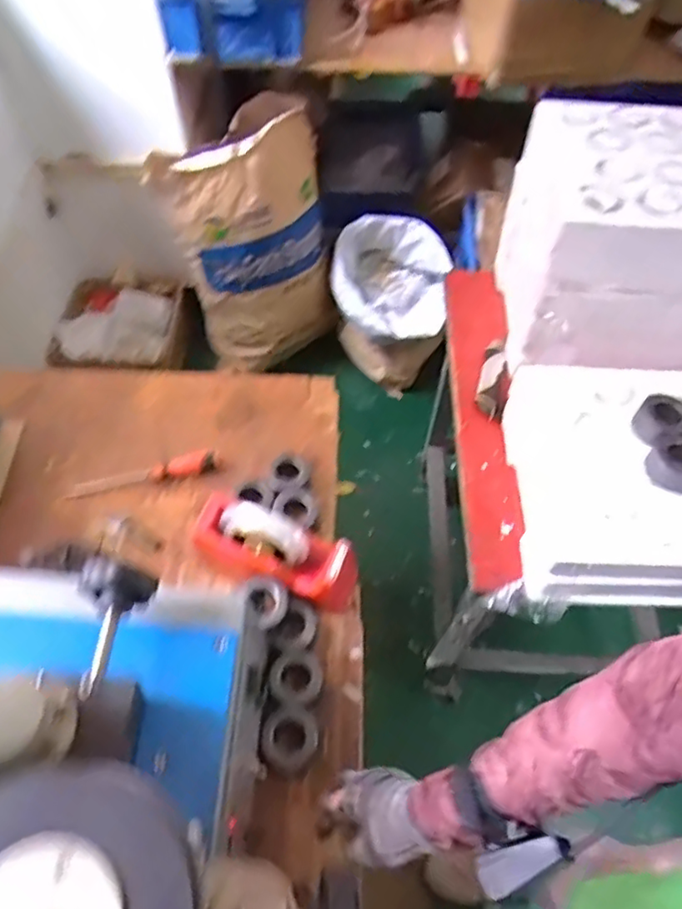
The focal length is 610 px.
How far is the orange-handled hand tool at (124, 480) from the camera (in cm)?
87.3
